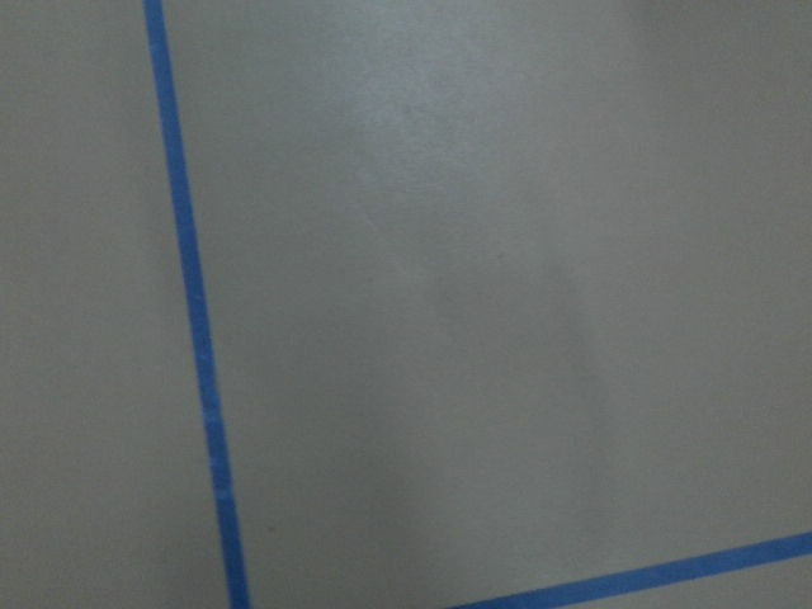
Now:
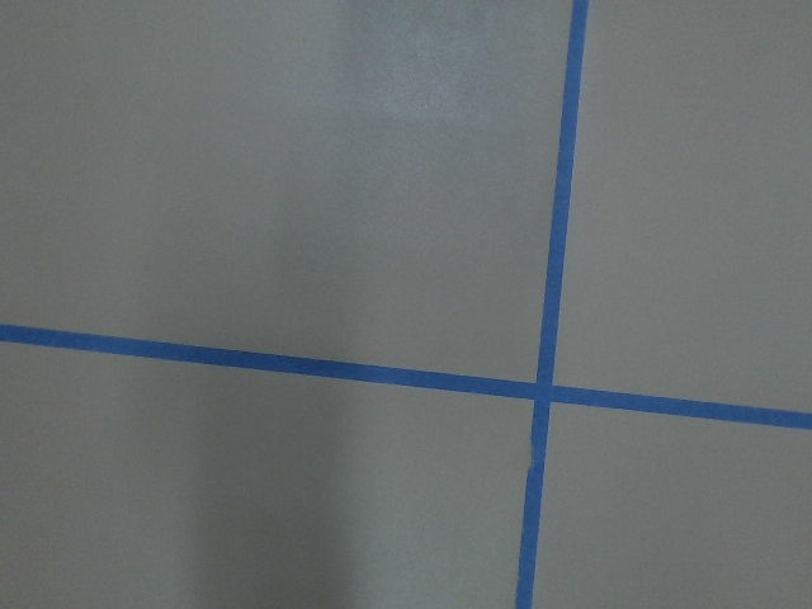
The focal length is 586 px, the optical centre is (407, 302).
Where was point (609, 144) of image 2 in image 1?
out of view
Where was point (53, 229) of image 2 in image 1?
[420, 479]
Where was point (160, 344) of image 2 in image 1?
[597, 578]
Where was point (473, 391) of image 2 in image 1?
out of view
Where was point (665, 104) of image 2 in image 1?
out of view
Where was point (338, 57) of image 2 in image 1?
[666, 165]
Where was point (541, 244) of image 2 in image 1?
out of view
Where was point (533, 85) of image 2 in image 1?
out of view
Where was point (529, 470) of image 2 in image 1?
out of view
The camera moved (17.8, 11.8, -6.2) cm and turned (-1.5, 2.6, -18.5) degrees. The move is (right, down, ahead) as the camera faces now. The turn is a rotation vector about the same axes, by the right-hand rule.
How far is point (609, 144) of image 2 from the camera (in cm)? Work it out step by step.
In image 1: out of view, so can't triangulate
Depth by eye ≈ 36.7 cm
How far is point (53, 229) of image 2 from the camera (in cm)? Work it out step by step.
In image 1: (420, 479)
Lens distortion: small
Without the rotation = (420, 479) rotated by (1.5, -2.6, 18.5) degrees = (340, 454)
Disparity in x = 340 - 53 = 287 px
Pixels from centre = 340 - 407 = -67 px
Depth = (focal length · move right - pixels from centre · move ahead) / disparity = (586 · 17.8 - (-67) · (-6.2)) / 287 = (10430.8 - 415.4) / 287 = 10015.4 / 287 = 34.9 cm
